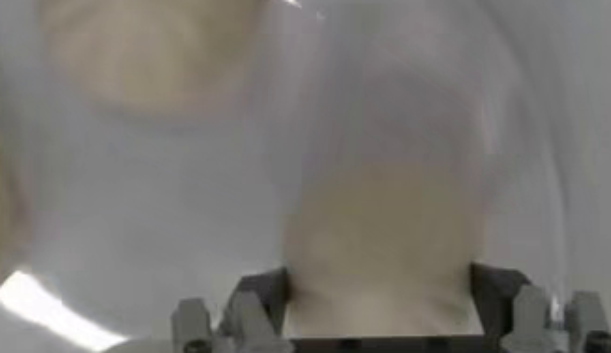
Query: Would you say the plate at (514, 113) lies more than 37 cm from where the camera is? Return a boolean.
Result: False
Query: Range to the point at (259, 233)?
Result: Roughly 26.1 cm
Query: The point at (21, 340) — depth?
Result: Roughly 26.0 cm
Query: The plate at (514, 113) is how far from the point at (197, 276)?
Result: Roughly 14.5 cm
